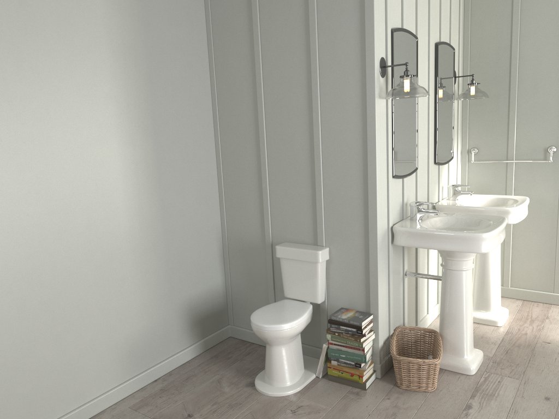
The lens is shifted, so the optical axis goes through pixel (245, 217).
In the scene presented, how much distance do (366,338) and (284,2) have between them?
2.01m

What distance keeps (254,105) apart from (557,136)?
233cm

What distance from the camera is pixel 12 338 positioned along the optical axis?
7.59 feet

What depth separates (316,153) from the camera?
2.88m

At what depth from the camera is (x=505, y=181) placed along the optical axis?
3877 mm

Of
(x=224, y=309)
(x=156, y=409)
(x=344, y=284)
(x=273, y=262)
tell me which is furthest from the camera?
(x=224, y=309)

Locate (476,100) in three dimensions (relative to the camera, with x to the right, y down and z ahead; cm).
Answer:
(187, -94, 390)

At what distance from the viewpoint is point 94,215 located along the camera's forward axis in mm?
2634

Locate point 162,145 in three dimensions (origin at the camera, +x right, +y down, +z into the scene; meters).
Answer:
(-0.51, -0.44, 2.99)

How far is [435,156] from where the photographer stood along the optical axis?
3457 millimetres

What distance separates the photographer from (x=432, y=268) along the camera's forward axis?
11.8 feet

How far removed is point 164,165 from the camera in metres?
3.01

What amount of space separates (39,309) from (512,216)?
2.95 meters

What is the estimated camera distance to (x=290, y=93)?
2926 mm

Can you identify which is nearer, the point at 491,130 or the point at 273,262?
the point at 273,262

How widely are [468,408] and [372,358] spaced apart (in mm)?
571

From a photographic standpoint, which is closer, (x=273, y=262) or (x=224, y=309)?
(x=273, y=262)

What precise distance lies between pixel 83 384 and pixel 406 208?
2.18 meters

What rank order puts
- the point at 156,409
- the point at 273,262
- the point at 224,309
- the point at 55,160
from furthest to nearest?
1. the point at 224,309
2. the point at 273,262
3. the point at 156,409
4. the point at 55,160

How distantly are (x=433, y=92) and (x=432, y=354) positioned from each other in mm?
1772

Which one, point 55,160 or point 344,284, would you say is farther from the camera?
point 344,284

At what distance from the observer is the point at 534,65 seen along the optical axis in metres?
3.61

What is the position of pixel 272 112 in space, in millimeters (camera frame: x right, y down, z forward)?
(170, -659, 3028)
